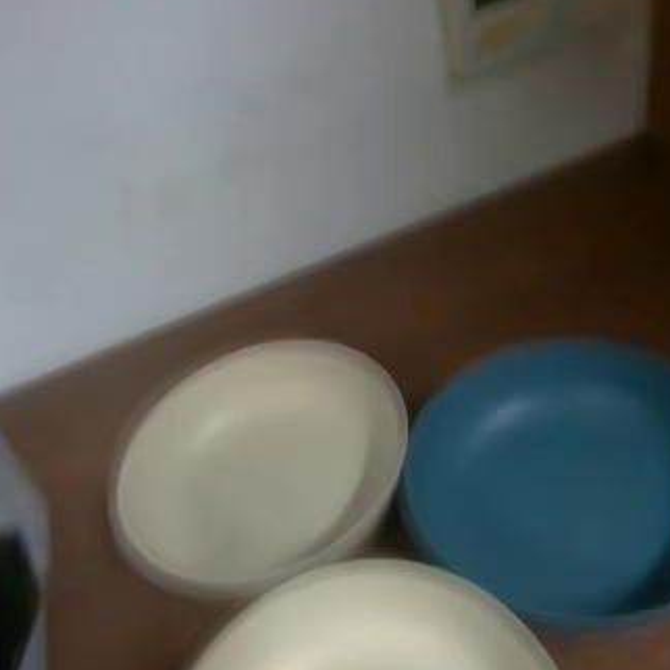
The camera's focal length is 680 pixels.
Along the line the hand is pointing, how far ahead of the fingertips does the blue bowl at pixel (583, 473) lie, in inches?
11.3
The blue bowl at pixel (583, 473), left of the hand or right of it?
right
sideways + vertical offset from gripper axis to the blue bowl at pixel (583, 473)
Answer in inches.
right: 5.7 / down: 8.0
